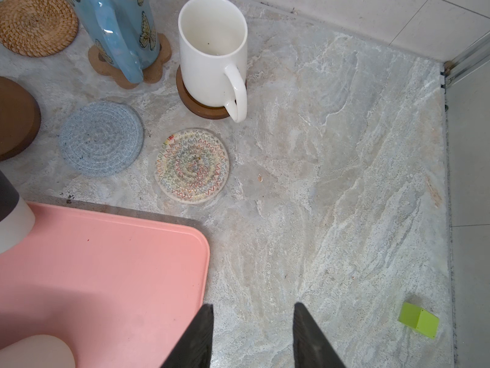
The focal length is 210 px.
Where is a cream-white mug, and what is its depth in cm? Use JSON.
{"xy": [211, 21], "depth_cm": 26.8}
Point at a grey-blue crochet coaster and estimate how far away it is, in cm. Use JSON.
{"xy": [100, 134], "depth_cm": 28.9}
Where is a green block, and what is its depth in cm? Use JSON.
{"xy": [415, 317], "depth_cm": 29.5}
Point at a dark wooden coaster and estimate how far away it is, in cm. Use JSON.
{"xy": [2, 113], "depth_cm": 27.3}
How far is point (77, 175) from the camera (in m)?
0.28
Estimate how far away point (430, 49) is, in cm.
43.5
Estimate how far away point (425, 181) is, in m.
0.37
